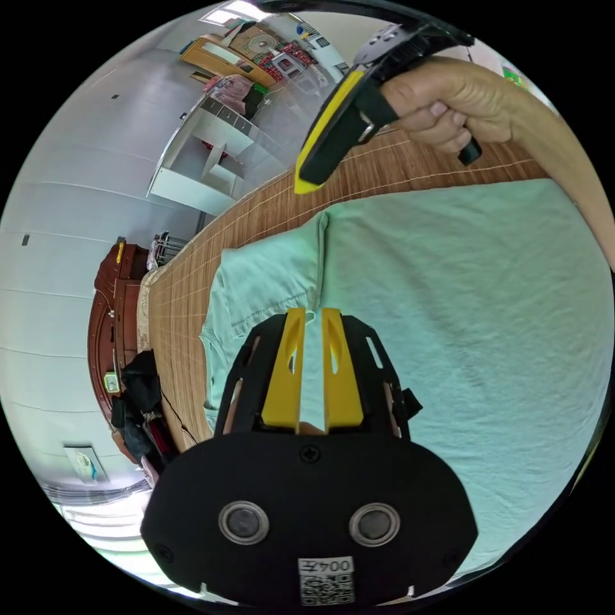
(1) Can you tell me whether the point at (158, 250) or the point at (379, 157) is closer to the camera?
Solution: The point at (379, 157)
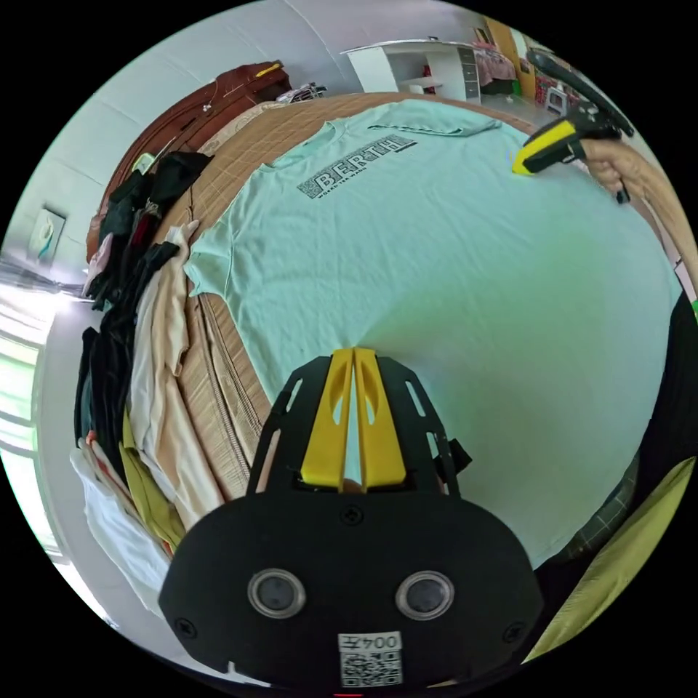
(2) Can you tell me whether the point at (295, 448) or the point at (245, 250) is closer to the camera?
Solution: The point at (295, 448)
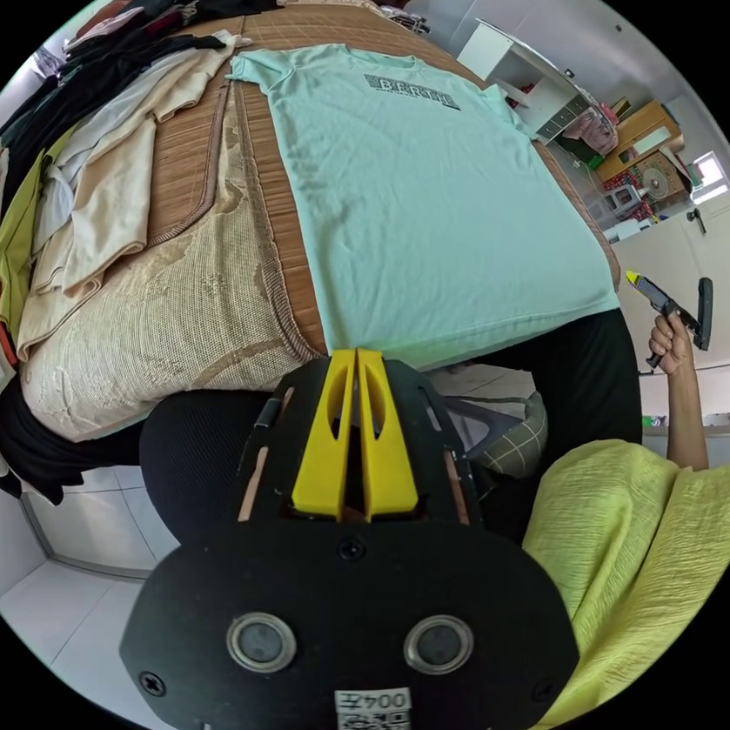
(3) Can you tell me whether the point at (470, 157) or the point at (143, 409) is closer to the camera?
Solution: The point at (143, 409)
